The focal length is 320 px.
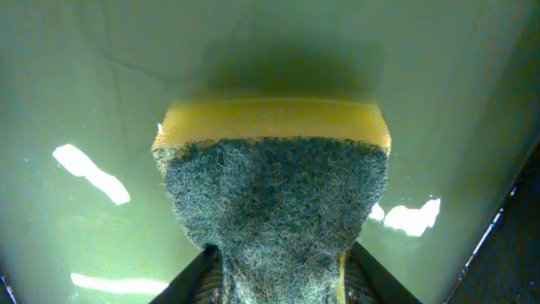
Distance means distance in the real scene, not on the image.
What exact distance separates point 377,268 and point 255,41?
0.204 feet

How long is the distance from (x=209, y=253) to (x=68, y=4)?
7.0 centimetres

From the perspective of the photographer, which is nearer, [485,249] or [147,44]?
[147,44]

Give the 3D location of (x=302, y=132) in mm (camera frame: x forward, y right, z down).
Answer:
(69, 7, -4)

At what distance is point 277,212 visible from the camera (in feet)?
0.251

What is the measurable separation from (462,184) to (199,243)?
81 millimetres

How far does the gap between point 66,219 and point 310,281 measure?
8.6cm

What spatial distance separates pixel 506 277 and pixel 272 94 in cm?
9.1

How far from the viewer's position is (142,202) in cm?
10.6

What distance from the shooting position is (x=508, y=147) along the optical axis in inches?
3.41

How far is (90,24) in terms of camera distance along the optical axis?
0.256ft

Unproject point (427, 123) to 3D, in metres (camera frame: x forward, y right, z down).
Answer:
(0.085, 0.044, -0.008)

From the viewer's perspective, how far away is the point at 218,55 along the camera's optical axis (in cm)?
8.0

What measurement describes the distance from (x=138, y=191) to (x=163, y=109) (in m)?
0.032

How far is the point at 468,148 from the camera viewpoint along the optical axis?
8.8 cm

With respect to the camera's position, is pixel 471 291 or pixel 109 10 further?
pixel 471 291

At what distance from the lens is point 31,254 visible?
0.122 metres

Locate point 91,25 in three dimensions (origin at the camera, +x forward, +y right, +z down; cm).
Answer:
(7.8, -4.3, -3.1)

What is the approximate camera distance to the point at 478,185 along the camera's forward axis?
0.094m

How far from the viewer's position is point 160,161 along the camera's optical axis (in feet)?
0.243
